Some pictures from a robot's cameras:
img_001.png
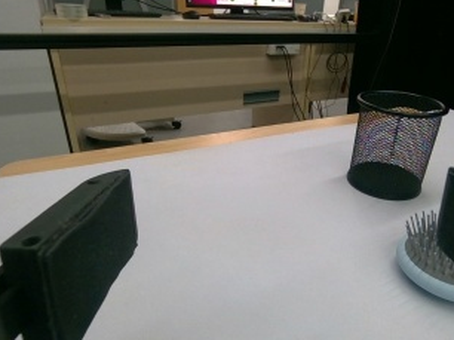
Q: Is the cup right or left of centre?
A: Right.
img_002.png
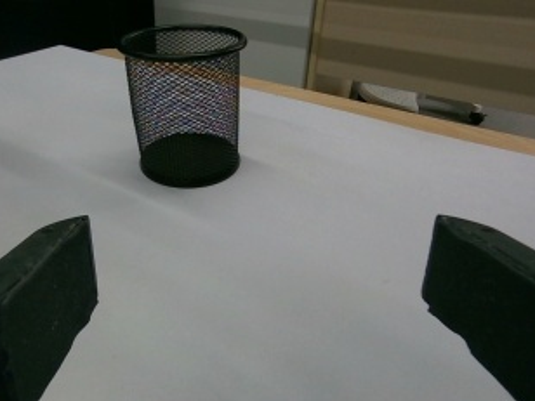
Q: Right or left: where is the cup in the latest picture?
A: Left.
